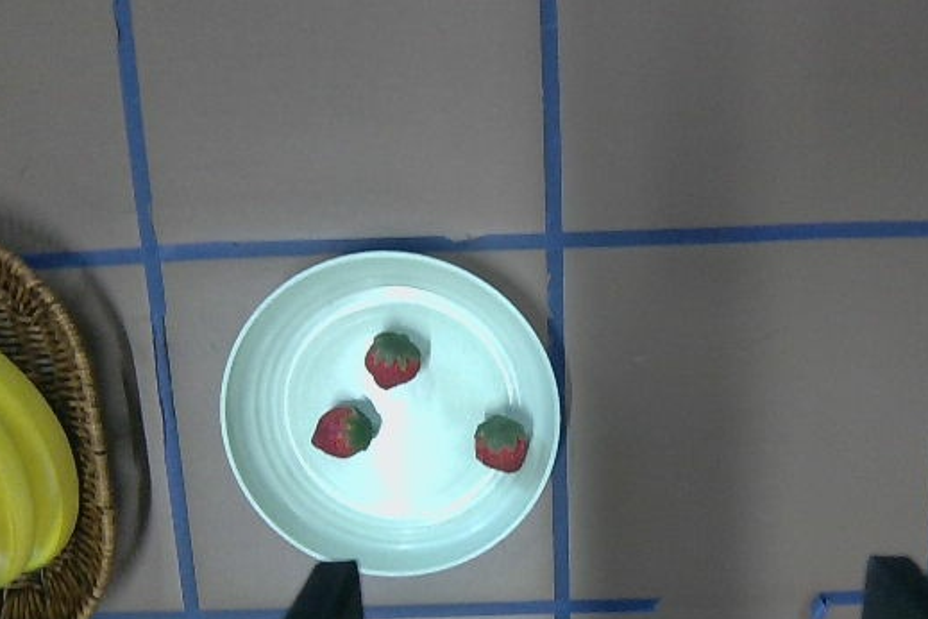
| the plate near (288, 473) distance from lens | 0.51 metres. |
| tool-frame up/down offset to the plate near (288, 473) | Down by 0.09 metres. |
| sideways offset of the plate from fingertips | Left by 0.18 metres. |
